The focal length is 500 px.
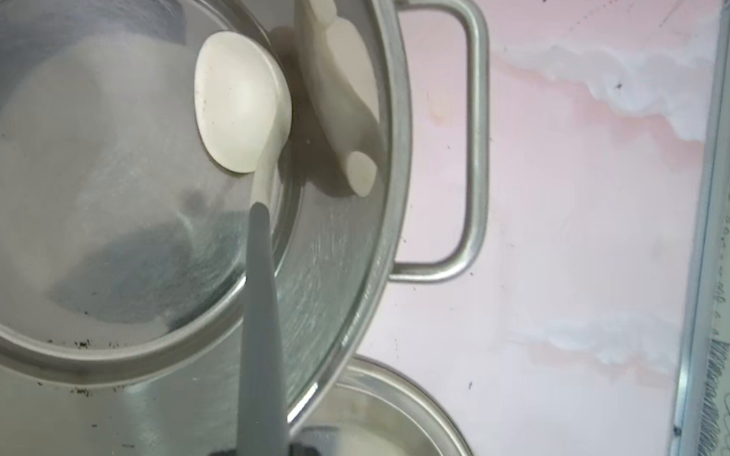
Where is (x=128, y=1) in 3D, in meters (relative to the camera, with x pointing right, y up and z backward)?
(-0.152, 0.137, -0.286)

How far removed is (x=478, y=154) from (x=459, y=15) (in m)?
0.046

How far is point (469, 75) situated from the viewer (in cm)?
18.1

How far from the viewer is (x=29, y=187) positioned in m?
0.274

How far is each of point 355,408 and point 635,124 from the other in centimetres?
29.2

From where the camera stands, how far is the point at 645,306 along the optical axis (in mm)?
436

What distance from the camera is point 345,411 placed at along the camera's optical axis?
0.345 m

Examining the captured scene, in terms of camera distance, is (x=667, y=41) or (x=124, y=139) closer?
(x=124, y=139)

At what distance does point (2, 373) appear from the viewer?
26.0 cm

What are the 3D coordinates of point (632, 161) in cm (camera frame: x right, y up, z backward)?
(19.6, 5.0, -42.7)

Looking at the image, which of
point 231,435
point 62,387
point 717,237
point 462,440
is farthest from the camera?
point 717,237

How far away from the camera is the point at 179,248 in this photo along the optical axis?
12.11 inches

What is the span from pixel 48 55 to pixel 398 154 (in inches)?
9.60

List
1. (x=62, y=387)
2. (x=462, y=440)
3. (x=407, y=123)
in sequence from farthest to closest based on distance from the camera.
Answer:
(x=462, y=440) → (x=62, y=387) → (x=407, y=123)

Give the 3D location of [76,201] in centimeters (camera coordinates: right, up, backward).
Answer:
(-18.4, 1.5, -28.5)

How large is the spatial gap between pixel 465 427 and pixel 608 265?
158 millimetres

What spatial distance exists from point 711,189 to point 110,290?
47.3 centimetres

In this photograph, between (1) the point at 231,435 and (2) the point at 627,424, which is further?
(2) the point at 627,424

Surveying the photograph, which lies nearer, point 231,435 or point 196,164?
point 231,435

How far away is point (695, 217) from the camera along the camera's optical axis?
450mm

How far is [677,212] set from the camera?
443mm

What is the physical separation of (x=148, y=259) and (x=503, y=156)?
0.861 feet

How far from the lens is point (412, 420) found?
14.40 inches
